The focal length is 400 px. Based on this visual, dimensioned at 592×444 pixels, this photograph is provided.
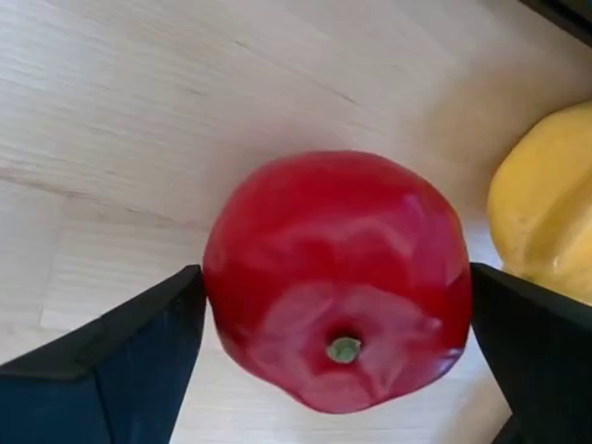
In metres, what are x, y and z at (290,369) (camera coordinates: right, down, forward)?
(-0.001, 0.032, 0.086)

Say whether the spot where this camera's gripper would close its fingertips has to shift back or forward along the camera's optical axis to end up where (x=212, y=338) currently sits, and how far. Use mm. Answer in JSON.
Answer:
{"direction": "forward", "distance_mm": 34}

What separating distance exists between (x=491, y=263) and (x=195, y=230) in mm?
120

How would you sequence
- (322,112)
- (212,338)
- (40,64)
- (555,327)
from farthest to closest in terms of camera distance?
(212,338) → (322,112) → (40,64) → (555,327)

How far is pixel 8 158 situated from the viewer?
0.339ft

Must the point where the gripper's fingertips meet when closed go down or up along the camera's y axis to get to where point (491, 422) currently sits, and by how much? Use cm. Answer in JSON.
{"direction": "down", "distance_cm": 9.0}

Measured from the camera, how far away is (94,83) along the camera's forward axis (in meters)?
0.102

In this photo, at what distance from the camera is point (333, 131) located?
0.409ft

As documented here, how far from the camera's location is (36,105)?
100 mm

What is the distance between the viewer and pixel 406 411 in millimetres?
193

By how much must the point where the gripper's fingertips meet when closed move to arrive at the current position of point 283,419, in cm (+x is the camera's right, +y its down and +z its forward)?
(-1.5, 6.6, 5.9)

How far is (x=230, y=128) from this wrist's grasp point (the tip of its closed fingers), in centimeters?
5.3

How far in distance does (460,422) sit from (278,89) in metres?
0.193

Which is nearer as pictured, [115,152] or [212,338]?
[115,152]

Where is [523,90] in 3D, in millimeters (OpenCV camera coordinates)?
(78, -45, 137)

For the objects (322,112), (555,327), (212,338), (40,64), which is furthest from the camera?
(212,338)

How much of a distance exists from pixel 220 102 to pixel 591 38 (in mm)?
123

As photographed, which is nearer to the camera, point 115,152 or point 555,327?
point 555,327

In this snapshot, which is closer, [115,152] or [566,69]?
[115,152]

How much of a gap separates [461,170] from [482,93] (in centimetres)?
2.7

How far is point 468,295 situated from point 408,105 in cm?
6.6

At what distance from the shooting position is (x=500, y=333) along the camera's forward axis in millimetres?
86

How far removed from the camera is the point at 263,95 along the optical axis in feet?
0.376

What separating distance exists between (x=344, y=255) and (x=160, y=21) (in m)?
0.076

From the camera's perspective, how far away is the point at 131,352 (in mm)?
68

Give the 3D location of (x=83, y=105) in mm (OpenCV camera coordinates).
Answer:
(-56, -31, 103)

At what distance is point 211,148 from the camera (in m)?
0.116
